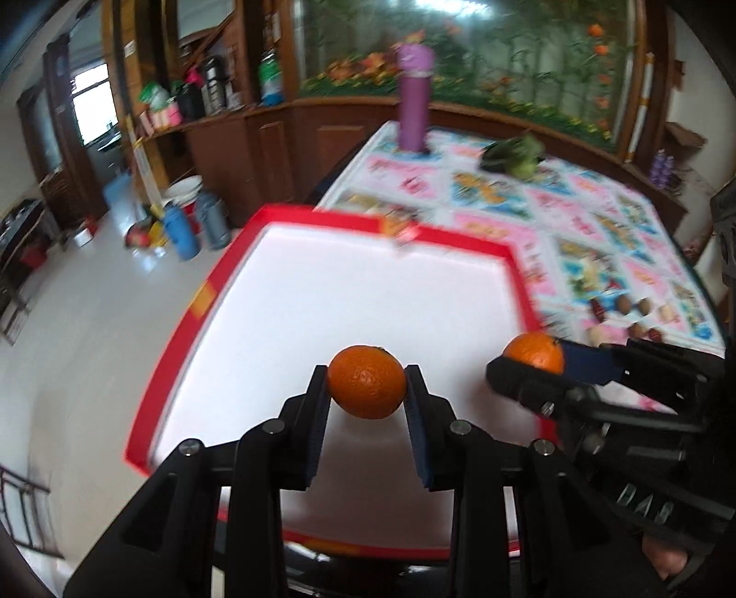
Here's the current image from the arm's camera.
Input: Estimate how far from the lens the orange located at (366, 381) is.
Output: 10.2 centimetres
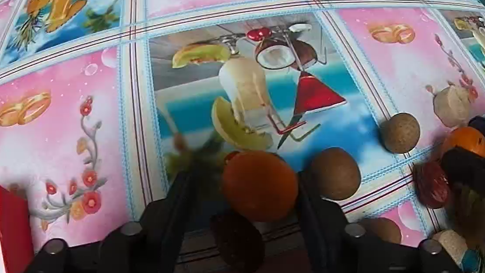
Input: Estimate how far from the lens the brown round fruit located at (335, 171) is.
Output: 11.2 centimetres
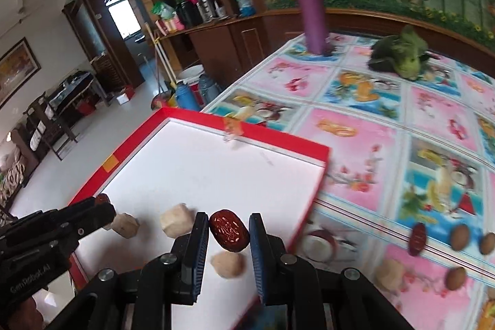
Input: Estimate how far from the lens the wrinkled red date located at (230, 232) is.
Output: 10.9 centimetres
